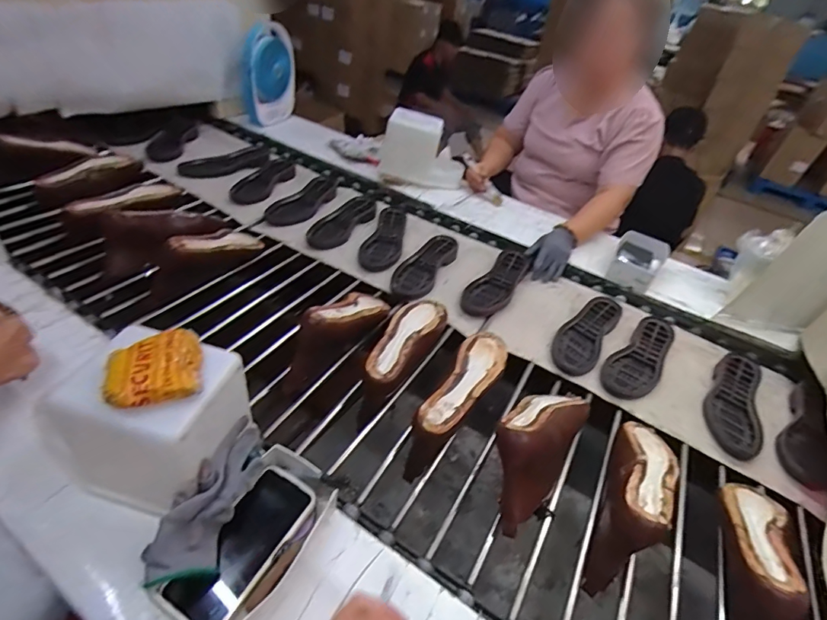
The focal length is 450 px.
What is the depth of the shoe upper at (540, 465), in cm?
66.5
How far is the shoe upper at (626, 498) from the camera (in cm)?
63.7
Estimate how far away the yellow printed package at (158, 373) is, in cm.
46.9
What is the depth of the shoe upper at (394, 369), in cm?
80.7
